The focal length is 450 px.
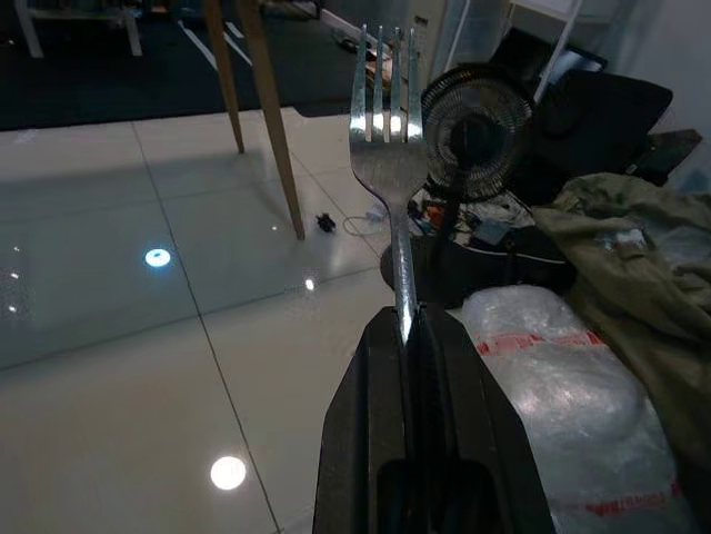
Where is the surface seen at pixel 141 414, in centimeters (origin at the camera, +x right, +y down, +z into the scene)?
(-42.3, 30.3, 88.3)

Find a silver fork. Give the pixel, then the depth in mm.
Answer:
[391,167], 134 mm

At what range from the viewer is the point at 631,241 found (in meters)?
0.864

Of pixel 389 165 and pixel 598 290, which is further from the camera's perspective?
pixel 598 290

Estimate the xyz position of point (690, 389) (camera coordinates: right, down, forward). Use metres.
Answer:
(0.566, 0.217, 0.751)

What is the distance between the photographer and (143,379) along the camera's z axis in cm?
94.0

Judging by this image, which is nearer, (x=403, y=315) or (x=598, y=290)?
(x=403, y=315)

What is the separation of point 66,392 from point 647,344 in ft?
3.682

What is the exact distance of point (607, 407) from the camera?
729mm

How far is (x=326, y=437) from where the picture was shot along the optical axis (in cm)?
7.7

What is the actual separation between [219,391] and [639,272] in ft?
2.809

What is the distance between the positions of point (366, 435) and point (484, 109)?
1.049 meters

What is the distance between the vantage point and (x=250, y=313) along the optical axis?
1119 millimetres

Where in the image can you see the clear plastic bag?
(567,378)

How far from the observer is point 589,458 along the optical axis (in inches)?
28.40

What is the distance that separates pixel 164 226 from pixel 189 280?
249mm

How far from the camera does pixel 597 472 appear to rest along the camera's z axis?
2.379 feet

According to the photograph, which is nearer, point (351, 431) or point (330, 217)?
point (351, 431)

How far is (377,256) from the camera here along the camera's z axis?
4.446 feet
